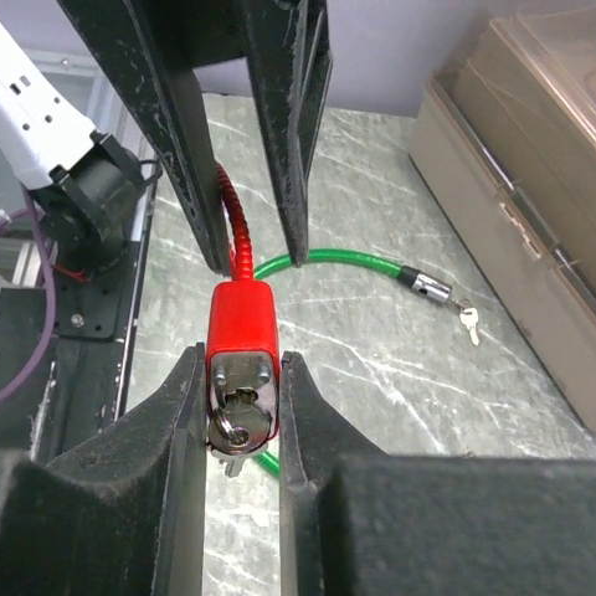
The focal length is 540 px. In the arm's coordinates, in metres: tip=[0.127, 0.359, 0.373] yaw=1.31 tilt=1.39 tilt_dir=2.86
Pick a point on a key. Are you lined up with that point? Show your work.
Key: at (236, 428)
Spot straight below the gripper: (248, 363)
Error right in the image ≈ -0.004 m
Error up in the image ≈ -0.024 m
Image right, in the arm's axes = (cos(yaw), sin(yaw)) = (cos(1.31), sin(1.31)) = (0.258, 0.966)
Image up, in the arm's axes = (-sin(yaw), cos(yaw)) = (-0.966, 0.258)
Move = error right × image right + error up × image up = -0.004 × (0.258, 0.966) + (-0.024) × (-0.966, 0.258) = (0.022, -0.010) m
New position = tip + move = (0.127, 0.359) + (0.022, -0.010) = (0.149, 0.349) m
Length of the move = √(0.022² + (-0.010)²) = 0.024 m
Lined up (within 0.02 m)? 0.024 ≥ 0.02, so no
